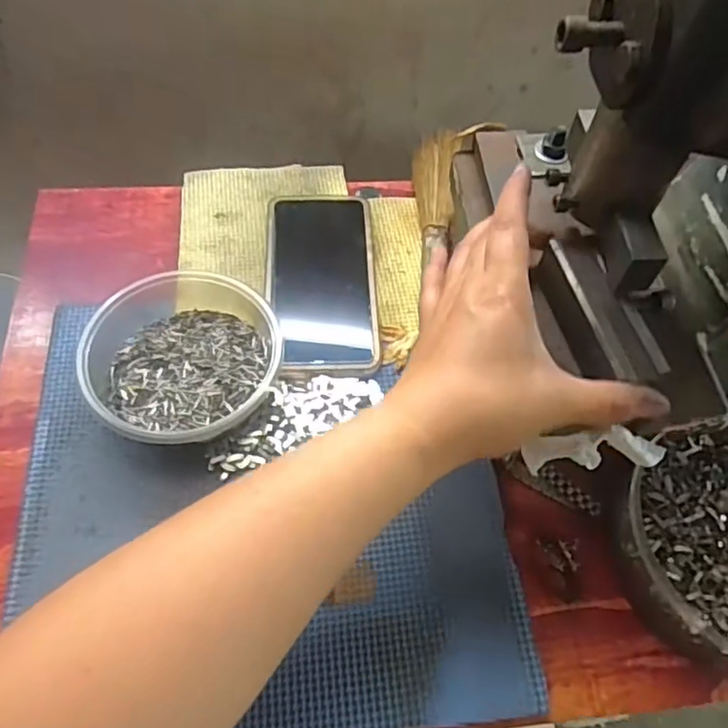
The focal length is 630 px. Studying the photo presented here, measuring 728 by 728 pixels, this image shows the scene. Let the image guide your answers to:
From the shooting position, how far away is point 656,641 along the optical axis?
346mm

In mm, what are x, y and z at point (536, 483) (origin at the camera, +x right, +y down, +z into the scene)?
(107, 74, 387)

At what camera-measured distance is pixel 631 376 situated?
0.297m

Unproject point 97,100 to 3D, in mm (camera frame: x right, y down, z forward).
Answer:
(-272, -268, 637)

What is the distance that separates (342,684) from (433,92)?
21.15 inches

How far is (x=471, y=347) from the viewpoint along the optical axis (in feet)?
0.932

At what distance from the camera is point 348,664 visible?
1.064 feet

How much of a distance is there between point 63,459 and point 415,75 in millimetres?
471

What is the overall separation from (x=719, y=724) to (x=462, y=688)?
974mm

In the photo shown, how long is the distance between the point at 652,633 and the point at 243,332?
0.297m

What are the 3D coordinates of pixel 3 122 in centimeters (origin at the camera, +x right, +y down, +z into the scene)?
(-39.6, -26.6, 68.8)

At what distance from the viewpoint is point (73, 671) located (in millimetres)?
210

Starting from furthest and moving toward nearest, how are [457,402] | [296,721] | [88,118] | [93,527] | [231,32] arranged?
[88,118] > [231,32] > [93,527] > [296,721] > [457,402]

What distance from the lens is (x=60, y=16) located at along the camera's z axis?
58.1cm

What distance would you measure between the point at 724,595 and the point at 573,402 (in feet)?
0.463

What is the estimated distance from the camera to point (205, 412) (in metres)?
0.366

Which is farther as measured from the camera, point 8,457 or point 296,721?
point 8,457

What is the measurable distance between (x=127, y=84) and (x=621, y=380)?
0.557 meters

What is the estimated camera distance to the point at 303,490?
25.4 cm

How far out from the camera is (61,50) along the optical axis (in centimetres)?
60.1

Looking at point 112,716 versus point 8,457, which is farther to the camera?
point 8,457

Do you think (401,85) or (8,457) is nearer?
(8,457)

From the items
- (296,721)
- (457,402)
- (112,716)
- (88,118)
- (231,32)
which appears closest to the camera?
(112,716)
